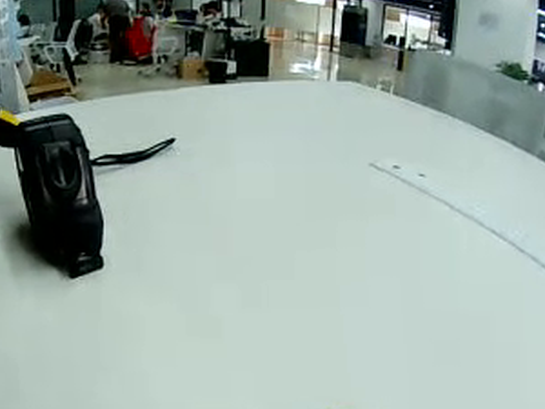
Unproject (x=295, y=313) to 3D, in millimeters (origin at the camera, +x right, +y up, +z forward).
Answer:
(15, -64, 223)

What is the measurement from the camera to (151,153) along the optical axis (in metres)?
0.40

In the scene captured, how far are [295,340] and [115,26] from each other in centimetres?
556.2

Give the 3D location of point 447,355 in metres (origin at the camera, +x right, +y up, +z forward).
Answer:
(0.115, -0.086, 0.209)

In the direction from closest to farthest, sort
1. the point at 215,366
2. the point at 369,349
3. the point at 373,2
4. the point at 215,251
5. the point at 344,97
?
the point at 215,366 < the point at 369,349 < the point at 215,251 < the point at 344,97 < the point at 373,2

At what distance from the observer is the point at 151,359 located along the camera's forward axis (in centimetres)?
17.4

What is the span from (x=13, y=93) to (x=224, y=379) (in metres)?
1.08

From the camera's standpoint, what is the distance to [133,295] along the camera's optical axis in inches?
8.33

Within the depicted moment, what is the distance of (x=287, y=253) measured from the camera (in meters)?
0.28

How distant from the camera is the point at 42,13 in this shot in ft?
15.24

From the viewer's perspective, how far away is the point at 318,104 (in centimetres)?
74.4

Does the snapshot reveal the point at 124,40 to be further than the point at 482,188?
Yes

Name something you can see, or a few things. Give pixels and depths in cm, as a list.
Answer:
- tape measure [59, 211]: 21.0 cm

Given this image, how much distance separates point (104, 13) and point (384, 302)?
19.197 feet

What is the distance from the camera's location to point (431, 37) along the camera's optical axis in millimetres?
5350

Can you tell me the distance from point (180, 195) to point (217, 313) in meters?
0.15

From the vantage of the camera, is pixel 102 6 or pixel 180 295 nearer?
pixel 180 295

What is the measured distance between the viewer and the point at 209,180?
0.37 metres
